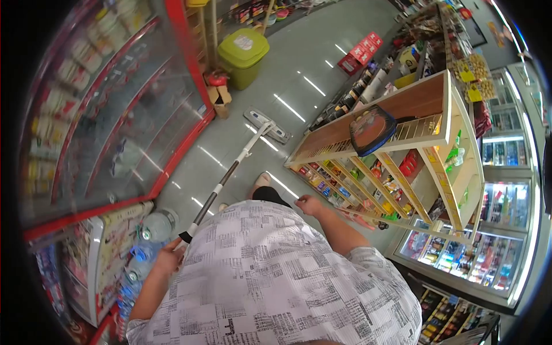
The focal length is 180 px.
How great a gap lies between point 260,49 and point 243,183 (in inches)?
42.84

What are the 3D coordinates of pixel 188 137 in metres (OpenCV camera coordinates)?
(-0.791, -0.291, 1.220)

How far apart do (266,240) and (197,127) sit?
4.051 ft

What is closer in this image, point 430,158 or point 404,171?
point 430,158

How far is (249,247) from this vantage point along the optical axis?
28.6 centimetres

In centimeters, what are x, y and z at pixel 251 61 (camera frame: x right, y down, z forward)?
(-24.5, -74.4, 97.8)

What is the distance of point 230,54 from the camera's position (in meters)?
0.955

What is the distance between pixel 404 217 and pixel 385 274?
0.799 metres

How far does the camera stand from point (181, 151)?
4.239 ft

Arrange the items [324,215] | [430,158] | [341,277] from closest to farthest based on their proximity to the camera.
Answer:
[341,277]
[430,158]
[324,215]

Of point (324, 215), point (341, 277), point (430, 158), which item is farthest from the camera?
point (324, 215)

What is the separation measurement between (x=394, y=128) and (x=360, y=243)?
37.0 cm

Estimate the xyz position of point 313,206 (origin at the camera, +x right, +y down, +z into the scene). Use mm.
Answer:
(95, 125, 666)

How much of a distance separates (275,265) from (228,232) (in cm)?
11.8

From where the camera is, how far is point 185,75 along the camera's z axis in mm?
696

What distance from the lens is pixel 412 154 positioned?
0.613m

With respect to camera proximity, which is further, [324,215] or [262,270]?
[324,215]

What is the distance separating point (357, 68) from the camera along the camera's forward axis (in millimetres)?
1666

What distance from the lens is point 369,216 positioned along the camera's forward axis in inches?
50.73

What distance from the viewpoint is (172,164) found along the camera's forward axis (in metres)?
1.305

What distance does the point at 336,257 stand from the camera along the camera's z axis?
0.274 metres

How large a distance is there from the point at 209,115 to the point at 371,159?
3.903 feet

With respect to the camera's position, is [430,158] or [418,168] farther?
[418,168]
